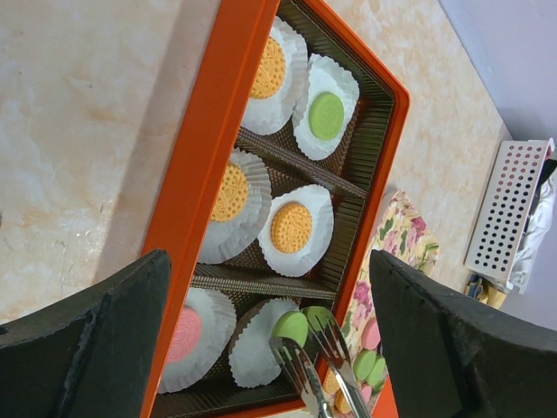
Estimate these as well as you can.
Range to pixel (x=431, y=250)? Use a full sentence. Seen from the camera, pixel (x=431, y=250) lies at a depth of 25.0 in.
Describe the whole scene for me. An orange-rimmed box with dark compartments sits on a light marbled surface, holding round yellow, green and pink pieces in white paper cups. A metal fork-like gripper is reaching into the compartment nearest the bottom of the view. Off to the right there's a floral-patterned item with more colored pieces on it, plus a white perforated object.
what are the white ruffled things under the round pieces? paper baking cups
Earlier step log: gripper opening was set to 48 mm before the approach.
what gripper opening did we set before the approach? The gripper opening was set to 48 mm.
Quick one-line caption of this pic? A gripper with fork-like metal tips handles a round green piece in a divided box of colorful cookie-like items in paper cups.
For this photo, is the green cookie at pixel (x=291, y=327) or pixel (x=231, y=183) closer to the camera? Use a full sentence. Between the green cookie at pixel (x=291, y=327) and pixel (x=231, y=183), the one more in the foreground is pixel (x=231, y=183).
